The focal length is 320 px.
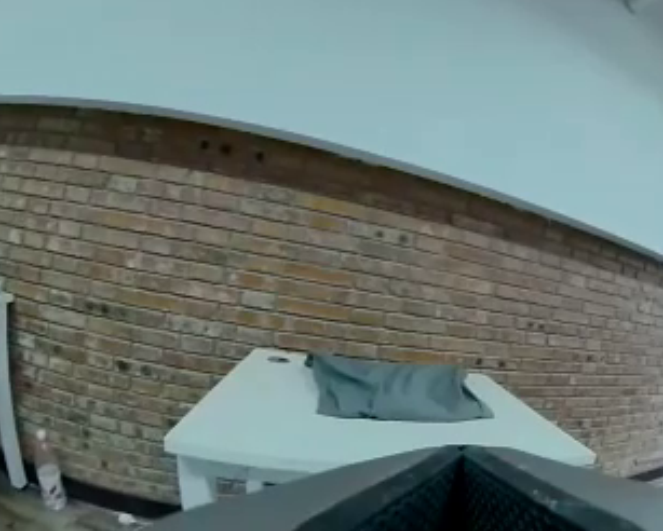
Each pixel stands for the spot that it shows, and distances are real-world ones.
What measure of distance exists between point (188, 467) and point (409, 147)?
0.982 m

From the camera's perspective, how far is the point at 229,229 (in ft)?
3.706

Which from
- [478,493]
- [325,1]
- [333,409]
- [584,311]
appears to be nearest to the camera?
[478,493]

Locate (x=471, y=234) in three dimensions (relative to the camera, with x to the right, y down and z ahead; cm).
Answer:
(51.4, -12.6, 114.1)

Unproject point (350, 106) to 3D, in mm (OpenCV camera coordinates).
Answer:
(38, -494, 997)

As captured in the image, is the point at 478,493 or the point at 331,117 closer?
the point at 478,493

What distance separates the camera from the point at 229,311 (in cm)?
112.6

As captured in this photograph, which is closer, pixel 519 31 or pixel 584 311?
pixel 519 31

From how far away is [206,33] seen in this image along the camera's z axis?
98.9 centimetres

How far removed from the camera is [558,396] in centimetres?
113.9

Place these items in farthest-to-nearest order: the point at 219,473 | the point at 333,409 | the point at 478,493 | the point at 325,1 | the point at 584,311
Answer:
the point at 584,311 → the point at 325,1 → the point at 333,409 → the point at 219,473 → the point at 478,493

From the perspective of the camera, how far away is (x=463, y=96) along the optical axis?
1.002 metres

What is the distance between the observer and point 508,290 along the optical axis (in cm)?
114.2

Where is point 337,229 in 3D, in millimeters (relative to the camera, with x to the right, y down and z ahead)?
(20, -121, 1135)

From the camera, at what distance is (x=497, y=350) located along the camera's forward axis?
113.7 centimetres

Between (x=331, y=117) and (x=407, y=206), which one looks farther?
(x=407, y=206)

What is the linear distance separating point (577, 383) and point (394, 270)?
1.031 m

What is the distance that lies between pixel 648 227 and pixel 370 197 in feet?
4.221

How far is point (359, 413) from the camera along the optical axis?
0.636m

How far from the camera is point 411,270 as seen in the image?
1.137 m

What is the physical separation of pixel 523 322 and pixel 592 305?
409 mm

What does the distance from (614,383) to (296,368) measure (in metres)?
1.527

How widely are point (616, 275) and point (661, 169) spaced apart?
1.998 feet
